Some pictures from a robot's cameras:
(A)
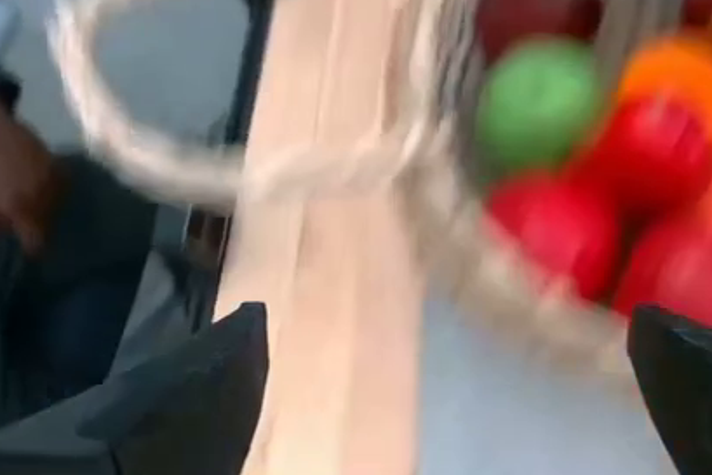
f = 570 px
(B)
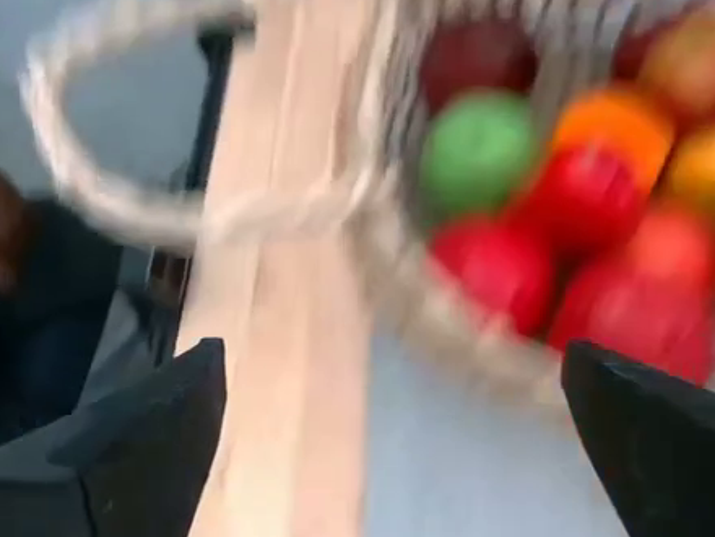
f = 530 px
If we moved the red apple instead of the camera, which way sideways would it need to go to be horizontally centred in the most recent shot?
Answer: Left.
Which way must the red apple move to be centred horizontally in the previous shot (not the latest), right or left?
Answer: Left.
